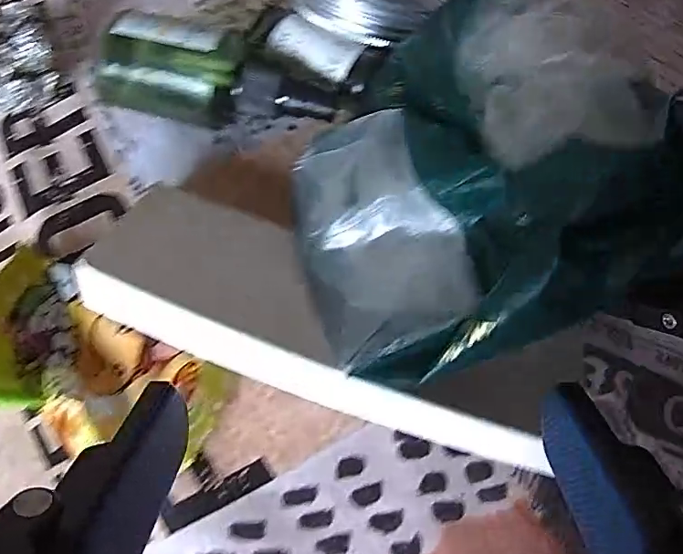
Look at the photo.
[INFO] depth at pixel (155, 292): 156 mm.
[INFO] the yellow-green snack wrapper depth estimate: 162 mm.
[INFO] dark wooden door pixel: Can't see any dark wooden door.
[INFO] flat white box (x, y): (217, 277)
